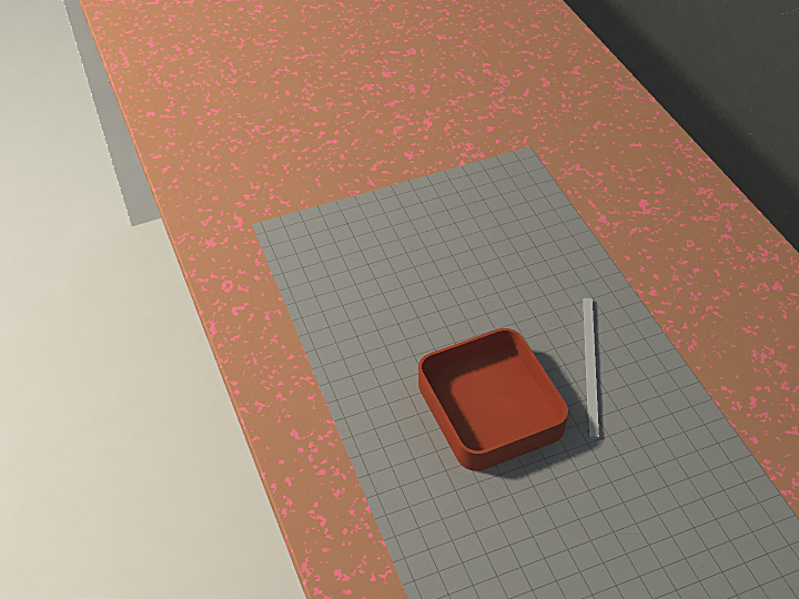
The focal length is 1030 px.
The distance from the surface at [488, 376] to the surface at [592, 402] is 3.8 in.
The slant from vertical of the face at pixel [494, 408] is 90 deg.
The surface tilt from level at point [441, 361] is 89 deg.
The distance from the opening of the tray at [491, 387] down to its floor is 1.0 in.
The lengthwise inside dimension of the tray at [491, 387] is 4.3 in.
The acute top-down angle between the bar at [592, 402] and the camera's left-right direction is 85 deg.
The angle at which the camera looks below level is 49 deg.
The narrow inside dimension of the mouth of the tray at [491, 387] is 3.8 in.
